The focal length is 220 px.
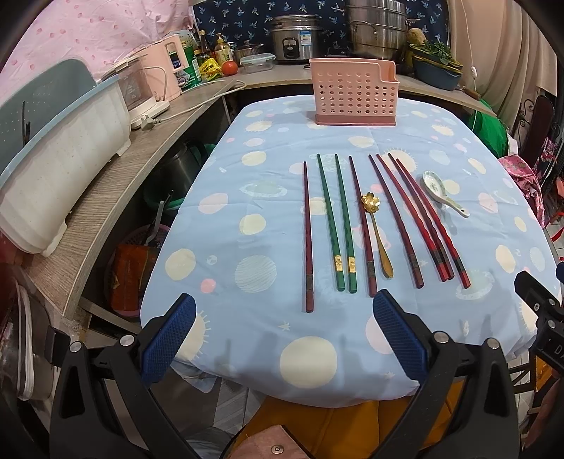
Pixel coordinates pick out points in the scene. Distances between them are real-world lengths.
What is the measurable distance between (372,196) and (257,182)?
0.171 meters

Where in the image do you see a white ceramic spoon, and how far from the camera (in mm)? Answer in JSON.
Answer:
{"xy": [442, 192], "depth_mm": 260}

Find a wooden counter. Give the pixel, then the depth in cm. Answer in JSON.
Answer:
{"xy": [116, 184], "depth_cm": 29.1}

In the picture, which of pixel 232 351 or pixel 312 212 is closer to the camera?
pixel 232 351

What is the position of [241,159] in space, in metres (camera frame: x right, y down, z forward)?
(-0.075, -0.128, 0.379)

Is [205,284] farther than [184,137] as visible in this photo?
No

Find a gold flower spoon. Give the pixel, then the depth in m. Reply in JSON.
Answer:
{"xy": [377, 232], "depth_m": 0.244}

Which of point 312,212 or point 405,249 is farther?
point 312,212

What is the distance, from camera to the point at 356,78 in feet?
1.074

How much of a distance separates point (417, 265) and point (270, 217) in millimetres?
190

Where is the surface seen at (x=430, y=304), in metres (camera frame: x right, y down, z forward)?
(0.155, 0.079, 0.178)

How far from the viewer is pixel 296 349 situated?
179 mm

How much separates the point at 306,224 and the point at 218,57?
3.545 feet

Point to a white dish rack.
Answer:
[59, 169]

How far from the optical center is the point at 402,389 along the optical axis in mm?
136

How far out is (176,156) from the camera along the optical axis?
56.1cm

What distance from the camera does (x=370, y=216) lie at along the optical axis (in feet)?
0.852

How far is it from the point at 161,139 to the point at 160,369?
1.402ft

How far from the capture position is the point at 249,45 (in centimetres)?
83.1

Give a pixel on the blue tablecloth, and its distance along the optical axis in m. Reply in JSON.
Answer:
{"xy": [267, 211], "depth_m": 0.289}

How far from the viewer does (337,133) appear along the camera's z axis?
1.289 ft

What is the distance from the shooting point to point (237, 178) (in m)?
0.344

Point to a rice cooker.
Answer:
(296, 38)
